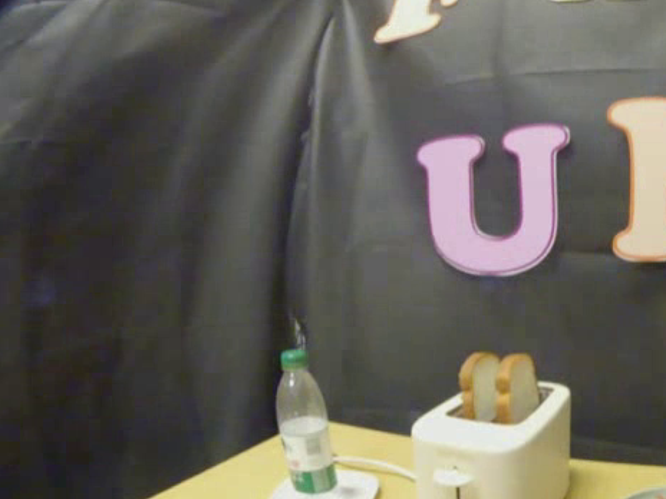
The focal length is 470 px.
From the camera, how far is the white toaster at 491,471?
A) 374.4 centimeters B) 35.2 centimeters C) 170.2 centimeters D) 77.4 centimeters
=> B
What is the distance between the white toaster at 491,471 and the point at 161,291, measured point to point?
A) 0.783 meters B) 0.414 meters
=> A
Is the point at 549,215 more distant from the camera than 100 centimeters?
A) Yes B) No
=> B
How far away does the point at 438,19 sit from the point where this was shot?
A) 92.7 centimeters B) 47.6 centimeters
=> A
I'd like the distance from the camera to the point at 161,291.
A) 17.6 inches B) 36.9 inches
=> B
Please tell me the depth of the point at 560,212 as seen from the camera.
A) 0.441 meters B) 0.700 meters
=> B
